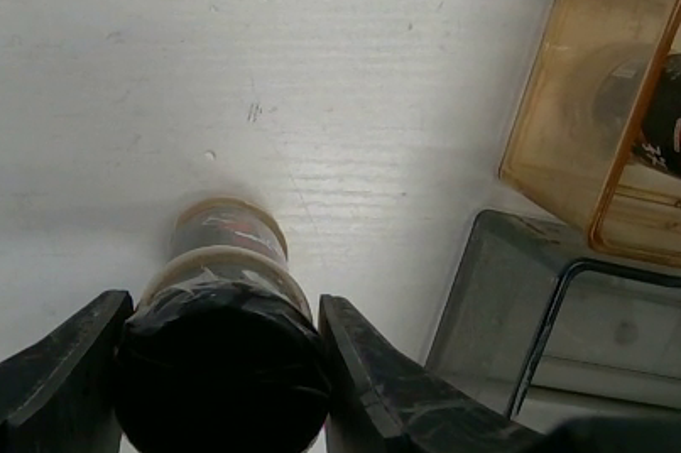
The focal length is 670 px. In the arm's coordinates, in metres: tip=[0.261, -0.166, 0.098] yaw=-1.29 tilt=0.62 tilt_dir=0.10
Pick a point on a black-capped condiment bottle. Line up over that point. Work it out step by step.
Black-capped condiment bottle: pixel (223, 372)
Going straight down, the gripper lands at: (225, 309)
Gap right in the image ≈ -0.003 m
Gap up in the image ≈ -0.005 m
Image right, in the arm's axes = (cos(yaw), sin(yaw)) = (cos(-1.29), sin(-1.29)) = (0.277, -0.961)
Image up, in the arm's axes = (-sin(yaw), cos(yaw)) = (0.961, 0.277)
Move = gap right × image right + gap up × image up = -0.003 × (0.277, -0.961) + (-0.005) × (0.961, 0.277) = (-0.006, 0.001) m
New position = tip + move = (0.261, -0.166) + (-0.006, 0.001) = (0.255, -0.165) m
Length of the move = √((-0.006)² + 0.001²) = 0.006 m
Lined up already (within 0.02 m)? 0.006 < 0.02, so yes
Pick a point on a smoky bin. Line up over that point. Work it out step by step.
Smoky bin: pixel (600, 349)
Going straight down, the gripper lands at: (225, 309)
Gap right in the image ≈ 0.155 m
Gap up in the image ≈ -0.056 m
Image right, in the arm's axes = (cos(yaw), sin(yaw)) = (cos(-1.29), sin(-1.29)) = (0.277, -0.961)
Image up, in the arm's axes = (-sin(yaw), cos(yaw)) = (0.961, 0.277)
Move = gap right × image right + gap up × image up = 0.155 × (0.277, -0.961) + (-0.056) × (0.961, 0.277) = (-0.011, -0.164) m
New position = tip + move = (0.261, -0.166) + (-0.011, -0.164) = (0.250, -0.330) m
Length of the move = √((-0.011)² + (-0.164)²) = 0.164 m
Lined up already (within 0.02 m)? 0.164 ≥ 0.02, so no
